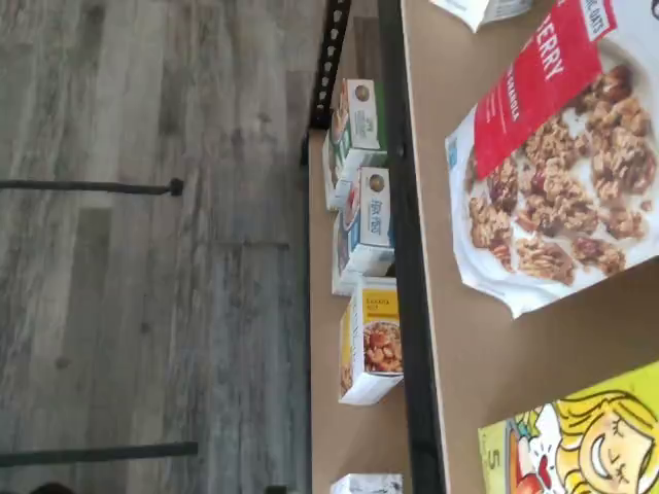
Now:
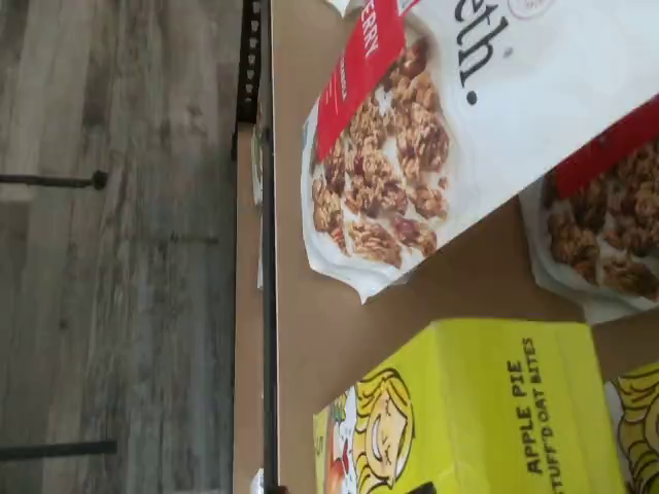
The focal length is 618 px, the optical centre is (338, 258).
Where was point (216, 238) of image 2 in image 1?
[287, 243]
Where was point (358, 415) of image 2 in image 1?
[564, 433]
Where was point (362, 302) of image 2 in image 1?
[515, 316]
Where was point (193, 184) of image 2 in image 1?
[264, 191]
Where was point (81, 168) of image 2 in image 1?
[159, 175]
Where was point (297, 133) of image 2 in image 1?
[437, 149]
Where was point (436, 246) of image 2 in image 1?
[623, 265]
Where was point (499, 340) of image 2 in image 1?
out of view
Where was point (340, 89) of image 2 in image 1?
[509, 108]
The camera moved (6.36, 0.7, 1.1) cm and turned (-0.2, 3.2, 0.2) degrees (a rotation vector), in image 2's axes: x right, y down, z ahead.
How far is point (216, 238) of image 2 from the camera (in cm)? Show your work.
Same point in image 1: (287, 243)
Lens distortion: small
With the camera's turn undone = (287, 243) rotated by (0.2, -3.2, -0.2) degrees = (252, 241)
Parallax in x = 252 - 216 = 36 px
Pixels from centre = 252 - 338 = -86 px
Depth = (focal length * move right - pixels from centre * move ahead) / parallax = (618 * 6.36 - (-86) * 1.1) / 36 = (3930.48 - (-94.6)) / 36 = 4025.08 / 36 = 111.8 cm
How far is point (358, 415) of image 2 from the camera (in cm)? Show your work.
Same point in image 1: (564, 433)
Lens distortion: small
With the camera's turn undone = (564, 433) rotated by (0.2, -3.2, -0.2) degrees = (526, 427)
Parallax in x = 526 - 358 = 168 px
Pixels from centre = 526 - 338 = 188 px
Depth = (focal length * move right - pixels from centre * move ahead) / parallax = (618 * 6.36 - 188 * 1.1) / 168 = (3930.48 - 206.8) / 168 = 3723.68 / 168 = 22.2 cm
